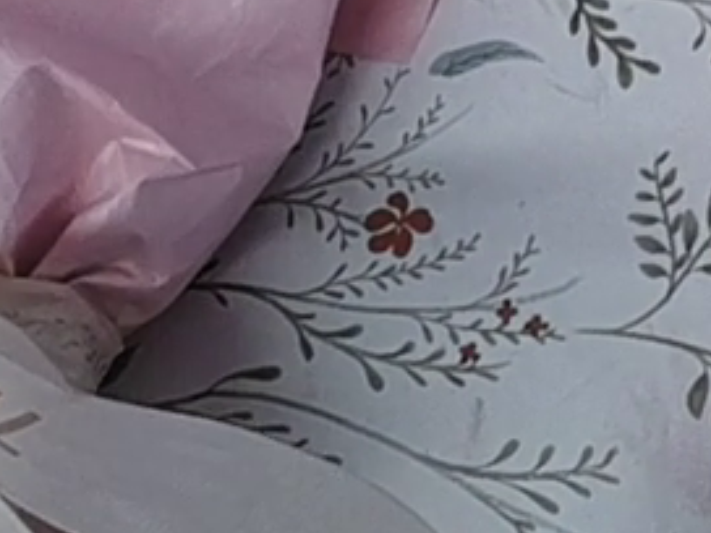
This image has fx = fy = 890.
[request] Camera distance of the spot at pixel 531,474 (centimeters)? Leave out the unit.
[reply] 14.3
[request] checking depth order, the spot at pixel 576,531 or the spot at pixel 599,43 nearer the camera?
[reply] spot at pixel 576,531
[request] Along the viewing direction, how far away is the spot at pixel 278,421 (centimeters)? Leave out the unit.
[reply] 17.4
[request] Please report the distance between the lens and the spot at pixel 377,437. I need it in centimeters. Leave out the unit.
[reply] 16.1
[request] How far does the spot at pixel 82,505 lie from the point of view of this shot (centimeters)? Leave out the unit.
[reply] 10.7
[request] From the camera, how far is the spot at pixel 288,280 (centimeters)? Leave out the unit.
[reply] 18.5
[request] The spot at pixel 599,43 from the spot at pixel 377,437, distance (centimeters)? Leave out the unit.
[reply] 8.7
